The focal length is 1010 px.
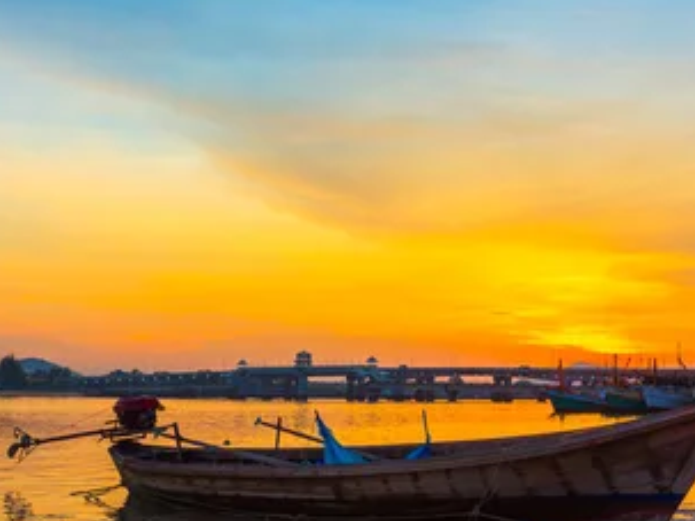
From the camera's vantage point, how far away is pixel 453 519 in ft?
62.1

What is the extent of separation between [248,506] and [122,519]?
2835mm

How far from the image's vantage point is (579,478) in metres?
18.0

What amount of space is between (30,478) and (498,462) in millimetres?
17936

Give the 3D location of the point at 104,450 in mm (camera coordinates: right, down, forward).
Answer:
(-10170, 8003, 43977)

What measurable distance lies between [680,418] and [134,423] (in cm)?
1679

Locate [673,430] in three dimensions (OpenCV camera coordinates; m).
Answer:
(5.69, 2.97, 17.38)

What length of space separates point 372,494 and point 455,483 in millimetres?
1685

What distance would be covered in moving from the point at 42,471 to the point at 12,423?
40.7 m

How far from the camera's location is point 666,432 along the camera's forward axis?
685 inches

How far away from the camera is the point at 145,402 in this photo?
1148 inches

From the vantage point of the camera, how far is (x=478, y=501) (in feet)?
61.3

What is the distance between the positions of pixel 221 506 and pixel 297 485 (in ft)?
8.62

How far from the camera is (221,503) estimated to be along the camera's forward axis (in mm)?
22098

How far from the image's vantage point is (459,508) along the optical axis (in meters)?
18.9

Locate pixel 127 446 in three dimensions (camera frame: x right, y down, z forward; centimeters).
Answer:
(-573, 486, 2730)

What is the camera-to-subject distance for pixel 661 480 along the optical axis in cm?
1765

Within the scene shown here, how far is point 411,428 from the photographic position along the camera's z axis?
238ft
